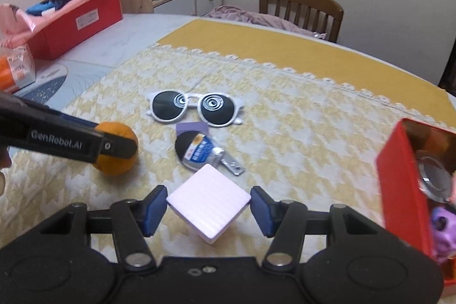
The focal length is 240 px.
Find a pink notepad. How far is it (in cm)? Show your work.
Position in the image: (208, 200)
Edges: (187, 180), (232, 222)
Apparent span = sqrt((232 - 187)^2 + (222 - 180)^2) = 62 px
Real span ≈ 3.7 cm
Depth = focal length * real span / apparent span = 240 * 3.7 / 62 = 14.3 cm
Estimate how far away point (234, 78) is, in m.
0.37
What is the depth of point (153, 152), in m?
0.26
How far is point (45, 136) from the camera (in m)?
0.11
